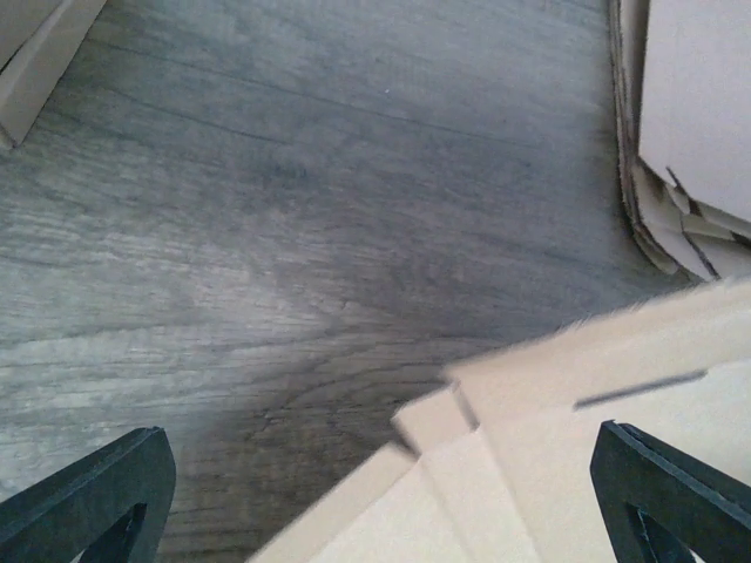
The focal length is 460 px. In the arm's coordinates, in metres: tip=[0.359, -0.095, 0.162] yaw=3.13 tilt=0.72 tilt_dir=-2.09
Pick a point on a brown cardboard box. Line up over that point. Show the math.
Brown cardboard box: pixel (32, 73)
Where the gripper would land: (266, 404)
Error right in the image ~ -0.107 m
Error up in the image ~ 0.142 m
Image right, in the arm's axes = (cos(yaw), sin(yaw)) = (cos(3.13), sin(3.13)) = (-1.000, 0.012)
Image up, in the arm's axes = (-sin(yaw), cos(yaw)) = (-0.012, -1.000)
Move = error right * image right + error up * image up = -0.107 * (-1.000, 0.012) + 0.142 * (-0.012, -1.000) = (0.105, -0.143) m
Target = tip + move = (0.359, -0.095) + (0.105, -0.143) = (0.464, -0.238) m
Length of the move = sqrt(0.105**2 + (-0.143)**2) = 0.177 m
Lined up before the move (within 0.02 m)? 0.177 >= 0.02, so no
